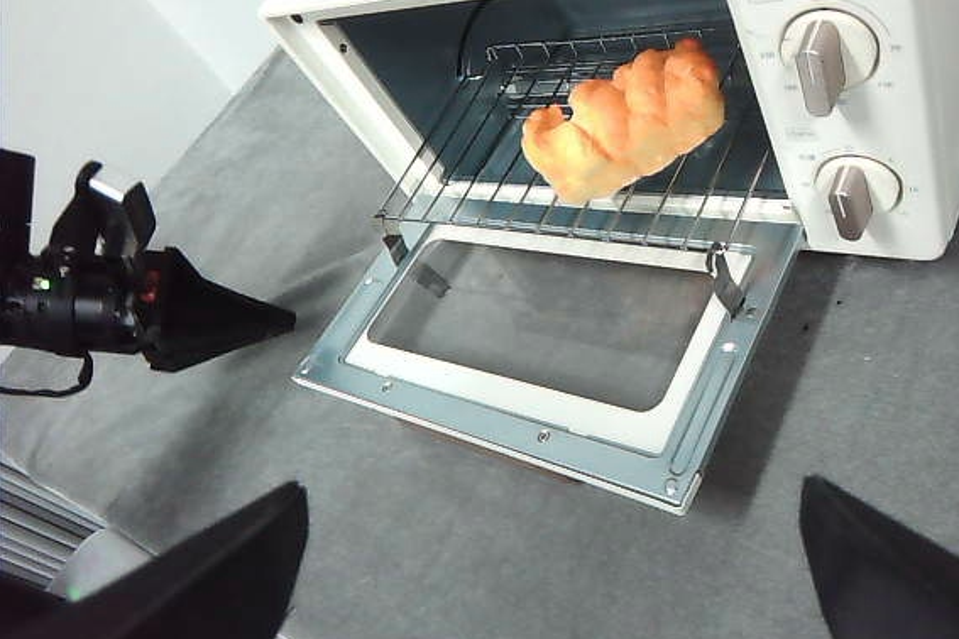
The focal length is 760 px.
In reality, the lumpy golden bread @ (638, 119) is 5.4 cm wide.
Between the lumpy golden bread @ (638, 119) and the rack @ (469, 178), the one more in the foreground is the lumpy golden bread.
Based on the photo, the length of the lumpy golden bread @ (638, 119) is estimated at 10.1 cm.
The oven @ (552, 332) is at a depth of 48.7 cm.
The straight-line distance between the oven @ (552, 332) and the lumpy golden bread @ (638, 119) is 15.7 cm.
